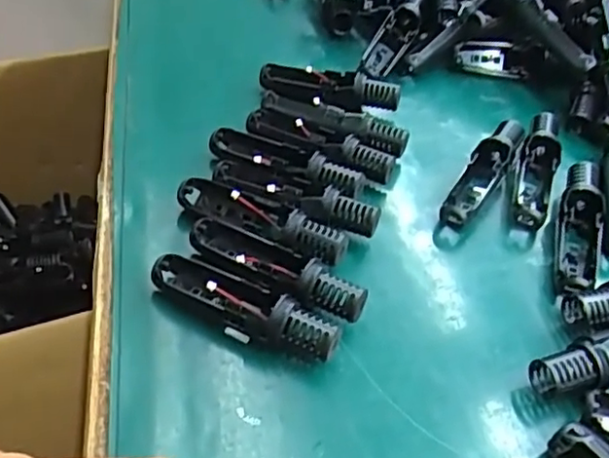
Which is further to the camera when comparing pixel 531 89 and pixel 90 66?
pixel 90 66

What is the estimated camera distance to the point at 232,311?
37.5cm

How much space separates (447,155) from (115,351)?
0.31 metres

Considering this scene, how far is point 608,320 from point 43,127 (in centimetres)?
71.8

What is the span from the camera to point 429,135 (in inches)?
21.30

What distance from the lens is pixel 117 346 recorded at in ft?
1.23

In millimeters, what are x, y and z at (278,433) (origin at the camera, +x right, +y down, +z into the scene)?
(-14, 111, 344)

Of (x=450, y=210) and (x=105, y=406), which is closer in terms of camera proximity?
(x=105, y=406)

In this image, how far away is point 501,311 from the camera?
0.42 metres

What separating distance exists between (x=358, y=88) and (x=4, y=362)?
0.39 m

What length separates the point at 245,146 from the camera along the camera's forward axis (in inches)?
19.17

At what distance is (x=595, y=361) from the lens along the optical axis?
14.31 inches

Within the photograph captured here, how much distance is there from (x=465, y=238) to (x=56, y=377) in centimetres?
38.1

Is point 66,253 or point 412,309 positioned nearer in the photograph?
point 412,309

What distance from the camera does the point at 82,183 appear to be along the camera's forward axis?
3.007ft

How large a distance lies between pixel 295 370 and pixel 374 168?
0.17 meters

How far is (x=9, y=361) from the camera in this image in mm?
555

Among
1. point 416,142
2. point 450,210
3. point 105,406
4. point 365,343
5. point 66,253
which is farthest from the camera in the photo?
point 66,253

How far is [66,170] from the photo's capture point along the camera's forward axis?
0.89 metres

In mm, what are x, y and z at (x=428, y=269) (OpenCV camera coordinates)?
(86, 28, 438)

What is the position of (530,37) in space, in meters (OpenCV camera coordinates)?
(0.212, -0.179, 0.592)

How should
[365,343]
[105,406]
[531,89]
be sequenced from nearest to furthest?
[105,406] < [365,343] < [531,89]

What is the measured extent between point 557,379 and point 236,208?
0.24m
